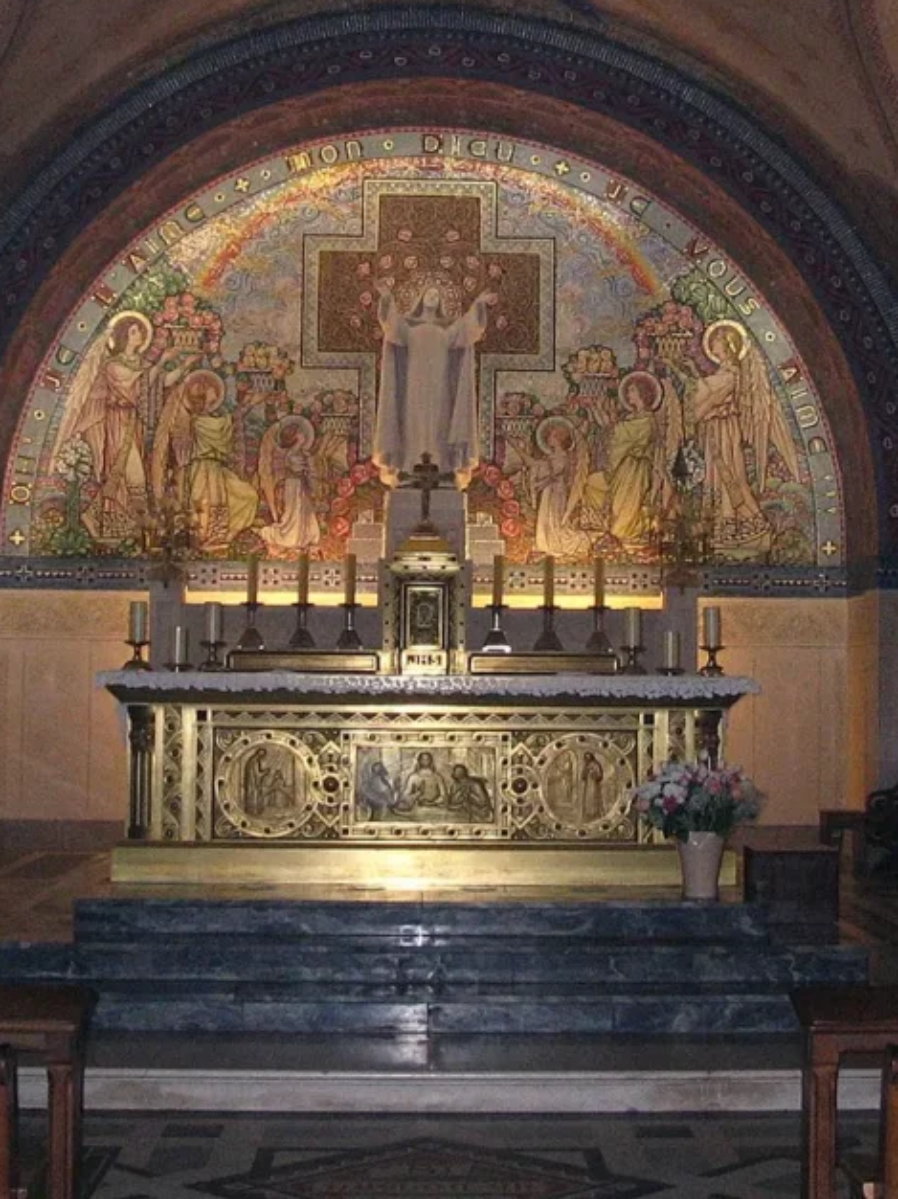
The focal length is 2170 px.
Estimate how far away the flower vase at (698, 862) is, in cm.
1153.9
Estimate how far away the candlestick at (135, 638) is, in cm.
1300.0
